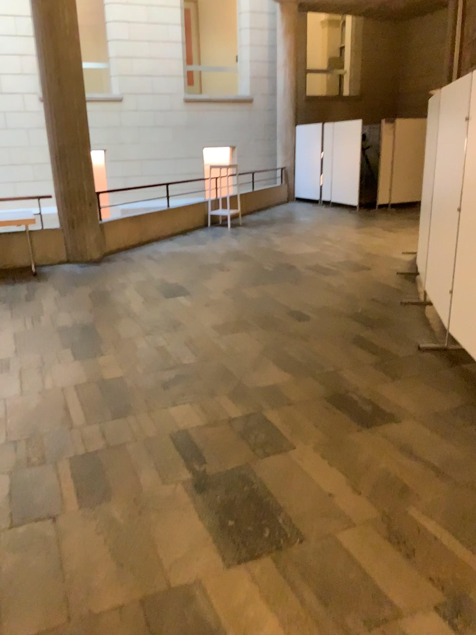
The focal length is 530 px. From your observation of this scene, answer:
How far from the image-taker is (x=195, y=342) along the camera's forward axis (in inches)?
169

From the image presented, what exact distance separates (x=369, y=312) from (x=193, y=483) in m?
2.95

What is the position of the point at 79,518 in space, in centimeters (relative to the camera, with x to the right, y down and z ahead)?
(-68, 90, 228)

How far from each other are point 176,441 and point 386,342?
2110mm

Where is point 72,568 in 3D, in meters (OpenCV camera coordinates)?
(-0.63, 0.98, 2.02)

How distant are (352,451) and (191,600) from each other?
1191mm

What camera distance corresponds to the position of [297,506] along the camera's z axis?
7.64 feet

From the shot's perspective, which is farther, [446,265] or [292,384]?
[446,265]

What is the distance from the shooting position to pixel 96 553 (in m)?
2.09

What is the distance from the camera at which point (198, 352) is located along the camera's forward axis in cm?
410

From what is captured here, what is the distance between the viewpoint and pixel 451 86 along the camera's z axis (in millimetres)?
4156

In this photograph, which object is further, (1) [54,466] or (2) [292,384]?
(2) [292,384]

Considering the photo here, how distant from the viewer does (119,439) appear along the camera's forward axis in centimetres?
291

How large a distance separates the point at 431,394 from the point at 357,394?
462 mm

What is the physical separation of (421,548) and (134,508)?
121cm

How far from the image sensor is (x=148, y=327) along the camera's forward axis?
4602 mm

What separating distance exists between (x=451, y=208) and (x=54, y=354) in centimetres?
333

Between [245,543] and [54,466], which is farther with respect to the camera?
[54,466]

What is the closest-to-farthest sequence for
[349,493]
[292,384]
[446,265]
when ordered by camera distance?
[349,493]
[292,384]
[446,265]

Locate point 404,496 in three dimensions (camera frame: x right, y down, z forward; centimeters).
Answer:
(75, 83, 237)

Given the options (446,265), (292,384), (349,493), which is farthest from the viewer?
(446,265)

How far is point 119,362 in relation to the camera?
3.96 meters

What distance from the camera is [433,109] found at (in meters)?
4.49
